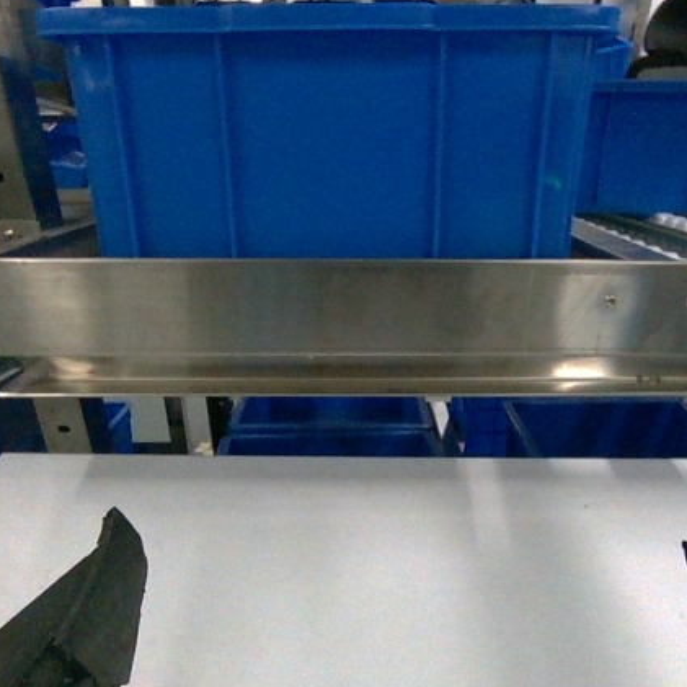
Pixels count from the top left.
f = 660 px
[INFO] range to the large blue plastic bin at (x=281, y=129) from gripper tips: 37.7 cm
